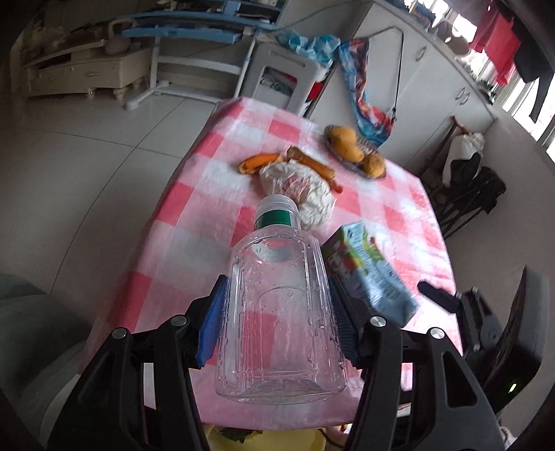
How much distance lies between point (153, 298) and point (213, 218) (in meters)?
0.101

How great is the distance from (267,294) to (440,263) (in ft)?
1.310

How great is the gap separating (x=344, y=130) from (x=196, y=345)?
42.0cm

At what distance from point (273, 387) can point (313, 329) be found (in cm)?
3.1

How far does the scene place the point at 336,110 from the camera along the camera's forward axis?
105.5 centimetres

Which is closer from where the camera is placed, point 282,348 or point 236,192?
point 282,348

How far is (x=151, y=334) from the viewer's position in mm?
69

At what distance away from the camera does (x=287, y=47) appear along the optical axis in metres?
0.786

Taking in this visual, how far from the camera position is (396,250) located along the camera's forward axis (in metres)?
0.293

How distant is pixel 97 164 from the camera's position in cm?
64.2

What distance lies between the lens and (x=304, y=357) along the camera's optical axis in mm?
75

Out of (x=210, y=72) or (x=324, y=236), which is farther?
(x=210, y=72)

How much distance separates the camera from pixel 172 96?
41.71 inches

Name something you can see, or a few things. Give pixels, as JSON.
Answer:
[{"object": "grey seat", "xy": [31, 333]}]

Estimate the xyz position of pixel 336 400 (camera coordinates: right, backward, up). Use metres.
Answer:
(0.057, -0.147, -0.167)

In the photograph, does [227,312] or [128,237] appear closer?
[227,312]

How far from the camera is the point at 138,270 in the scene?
0.510ft

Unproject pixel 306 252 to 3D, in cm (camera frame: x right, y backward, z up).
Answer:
(1.6, -11.3, -1.4)
